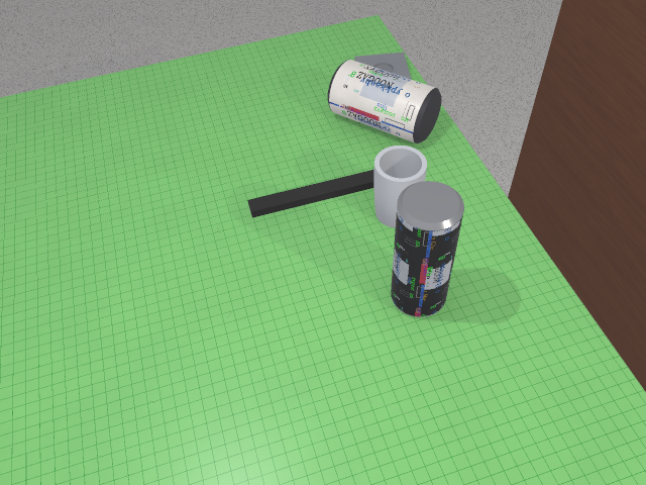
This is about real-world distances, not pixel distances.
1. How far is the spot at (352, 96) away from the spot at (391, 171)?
12.3 centimetres
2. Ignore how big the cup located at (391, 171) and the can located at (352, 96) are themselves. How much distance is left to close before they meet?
6.6 centimetres
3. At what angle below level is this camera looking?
51 degrees
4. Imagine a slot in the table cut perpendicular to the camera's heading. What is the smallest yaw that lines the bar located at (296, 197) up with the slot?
16 degrees
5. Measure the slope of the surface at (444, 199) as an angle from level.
0 degrees
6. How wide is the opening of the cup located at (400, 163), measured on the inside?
4.2 centimetres
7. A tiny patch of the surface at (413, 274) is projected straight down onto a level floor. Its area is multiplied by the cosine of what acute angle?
90 degrees
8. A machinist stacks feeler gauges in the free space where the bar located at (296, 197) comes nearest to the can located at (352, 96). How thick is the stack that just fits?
2.8 centimetres
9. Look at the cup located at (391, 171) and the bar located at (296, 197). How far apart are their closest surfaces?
1.8 centimetres
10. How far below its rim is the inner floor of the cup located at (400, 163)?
6.4 centimetres
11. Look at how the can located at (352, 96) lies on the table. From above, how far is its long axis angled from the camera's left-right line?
33 degrees
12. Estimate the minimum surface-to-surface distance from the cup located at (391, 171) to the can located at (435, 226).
5.7 centimetres
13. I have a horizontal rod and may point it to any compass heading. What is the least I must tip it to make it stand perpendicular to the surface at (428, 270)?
0 degrees
